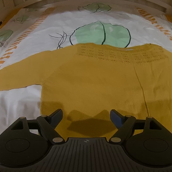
Comparing the spot at pixel (126, 31) with the mustard-yellow knit sweater @ (100, 82), the nearer to the camera is the mustard-yellow knit sweater @ (100, 82).
Between the spot at pixel (138, 159) and the white cover @ (21, 43), the one that comes first in depth is the spot at pixel (138, 159).
The spot at pixel (94, 63) is more remote from the camera than the spot at pixel (90, 115) by 8 centimetres.
